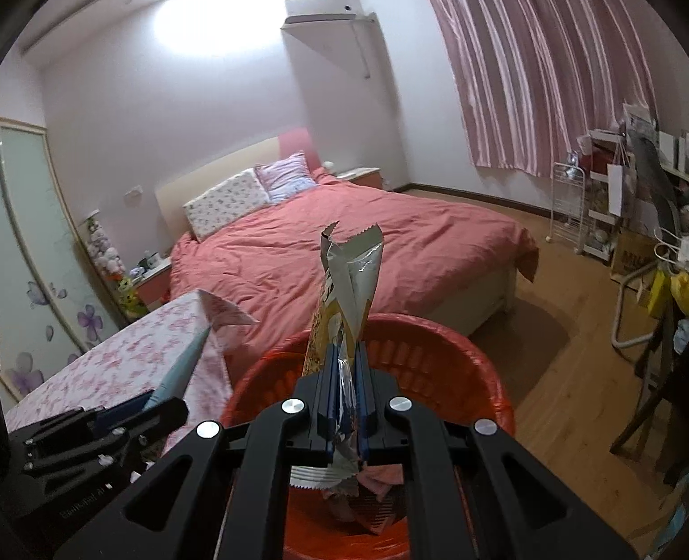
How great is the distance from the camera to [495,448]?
5.4 centimetres

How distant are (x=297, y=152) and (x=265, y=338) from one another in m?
2.06

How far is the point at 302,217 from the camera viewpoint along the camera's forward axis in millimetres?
1643

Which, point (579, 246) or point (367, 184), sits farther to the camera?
point (367, 184)

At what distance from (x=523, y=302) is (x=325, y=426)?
4.643 feet

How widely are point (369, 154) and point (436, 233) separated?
2145 millimetres

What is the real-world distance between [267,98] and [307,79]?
45.9 cm

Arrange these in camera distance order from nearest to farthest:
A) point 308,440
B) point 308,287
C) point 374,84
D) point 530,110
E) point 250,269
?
point 308,440
point 308,287
point 250,269
point 530,110
point 374,84

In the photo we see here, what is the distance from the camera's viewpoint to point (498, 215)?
3.276ft

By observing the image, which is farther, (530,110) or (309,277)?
(530,110)

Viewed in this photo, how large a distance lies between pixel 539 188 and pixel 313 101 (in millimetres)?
2209

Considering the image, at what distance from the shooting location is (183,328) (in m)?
0.40

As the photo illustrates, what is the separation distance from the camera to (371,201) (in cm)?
152.6

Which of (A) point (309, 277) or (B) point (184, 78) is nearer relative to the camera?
(A) point (309, 277)

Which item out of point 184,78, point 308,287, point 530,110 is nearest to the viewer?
point 308,287

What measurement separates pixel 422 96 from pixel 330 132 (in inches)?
40.72

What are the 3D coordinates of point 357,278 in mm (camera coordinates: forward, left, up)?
(138, -6, 1)

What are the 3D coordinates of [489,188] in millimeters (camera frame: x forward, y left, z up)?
(2238, -1366, 867)

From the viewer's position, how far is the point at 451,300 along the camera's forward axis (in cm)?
84.8

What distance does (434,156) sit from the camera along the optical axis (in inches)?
103.19

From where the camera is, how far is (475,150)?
2.09m

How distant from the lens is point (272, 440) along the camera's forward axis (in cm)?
6.0

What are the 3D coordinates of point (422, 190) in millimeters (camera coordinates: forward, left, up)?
(2965, -897, 1027)
